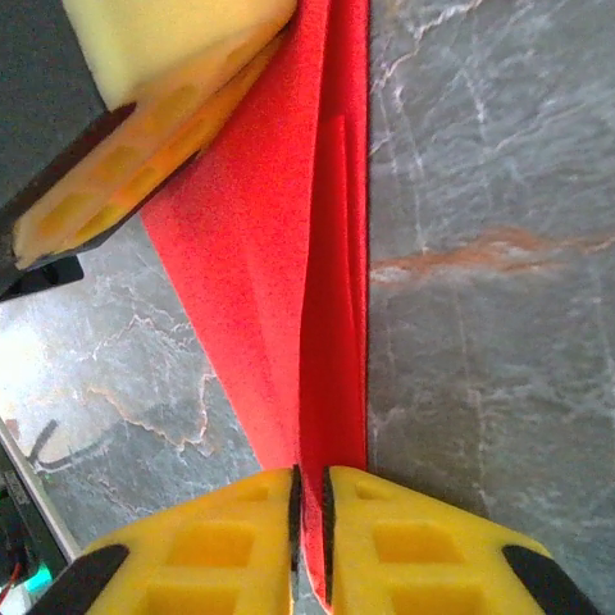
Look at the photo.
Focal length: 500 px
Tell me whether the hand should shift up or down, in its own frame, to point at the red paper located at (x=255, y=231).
Up.
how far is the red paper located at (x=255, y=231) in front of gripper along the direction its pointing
About 2.6 centimeters.
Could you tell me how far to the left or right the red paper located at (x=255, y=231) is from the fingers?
Left by 1.2 centimeters.
